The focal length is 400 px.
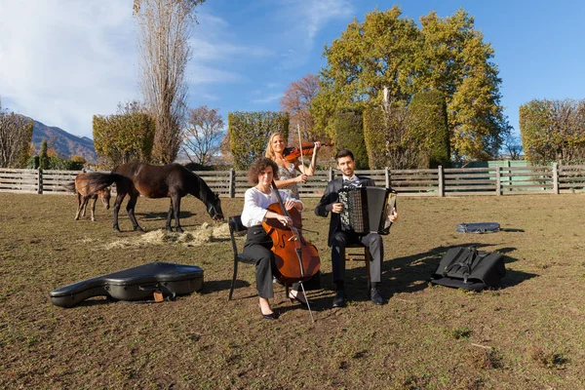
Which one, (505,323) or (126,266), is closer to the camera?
(505,323)

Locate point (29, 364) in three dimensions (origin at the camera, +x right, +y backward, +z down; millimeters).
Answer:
(-1786, -2707, 1150)

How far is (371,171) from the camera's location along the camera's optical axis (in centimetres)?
1684

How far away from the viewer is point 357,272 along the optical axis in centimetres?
535

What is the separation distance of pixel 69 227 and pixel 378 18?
25.8 m

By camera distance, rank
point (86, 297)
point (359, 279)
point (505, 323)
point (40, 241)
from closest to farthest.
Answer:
1. point (505, 323)
2. point (86, 297)
3. point (359, 279)
4. point (40, 241)

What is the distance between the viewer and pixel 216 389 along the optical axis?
7.86 ft

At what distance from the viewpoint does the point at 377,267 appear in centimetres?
411

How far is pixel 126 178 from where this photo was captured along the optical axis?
9125mm

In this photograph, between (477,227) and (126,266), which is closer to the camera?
(126,266)

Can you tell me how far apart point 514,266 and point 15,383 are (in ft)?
18.0

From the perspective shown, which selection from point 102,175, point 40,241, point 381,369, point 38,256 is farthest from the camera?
point 102,175

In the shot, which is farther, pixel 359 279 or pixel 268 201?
pixel 359 279

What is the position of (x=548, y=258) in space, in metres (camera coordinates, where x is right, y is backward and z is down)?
(3.63, -5.65, 0.91)

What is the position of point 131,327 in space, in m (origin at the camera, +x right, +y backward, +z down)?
(-1.38, -3.42, 1.13)

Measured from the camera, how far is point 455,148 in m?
29.6

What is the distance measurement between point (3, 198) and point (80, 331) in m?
15.7

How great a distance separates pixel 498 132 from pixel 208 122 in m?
31.8

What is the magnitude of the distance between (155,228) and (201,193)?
141cm

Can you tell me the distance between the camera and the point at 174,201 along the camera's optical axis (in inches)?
353

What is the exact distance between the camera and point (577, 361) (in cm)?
265

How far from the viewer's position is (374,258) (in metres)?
4.18

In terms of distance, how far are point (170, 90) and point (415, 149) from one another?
14.1m
